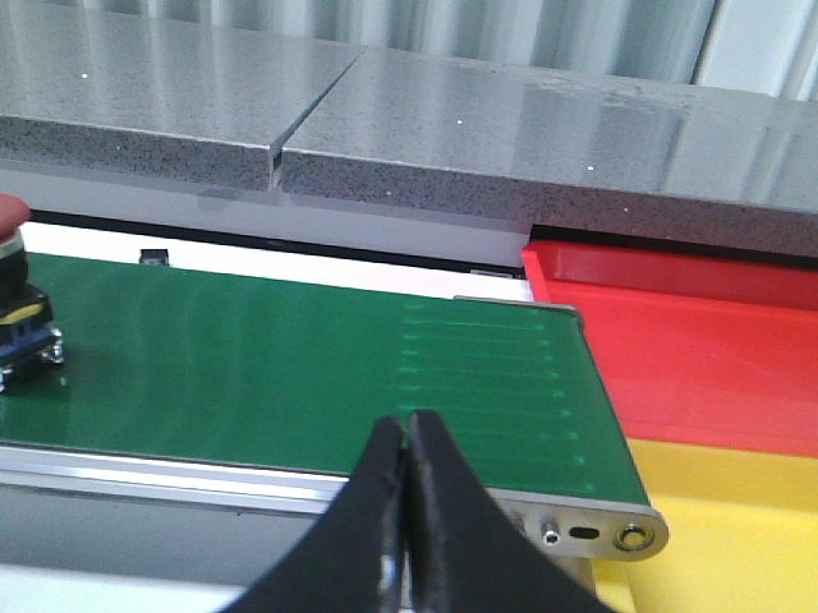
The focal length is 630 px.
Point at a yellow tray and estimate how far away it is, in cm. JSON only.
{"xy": [739, 510], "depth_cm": 33.9}
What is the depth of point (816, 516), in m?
0.340
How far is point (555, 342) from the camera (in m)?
0.344
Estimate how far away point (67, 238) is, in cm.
54.0
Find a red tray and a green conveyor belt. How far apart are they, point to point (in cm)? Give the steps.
Red tray: pixel (703, 344), depth ≈ 49.0 cm
Green conveyor belt: pixel (192, 364), depth ≈ 29.6 cm
Offset in the image plane ≈ 33.0 cm
Depth offset = 49.0 - 29.6 = 19.4 cm
Straight-line distance = √(offset in the image plane² + depth offset²) = √(33.0² + 19.4²) = 38.3 cm
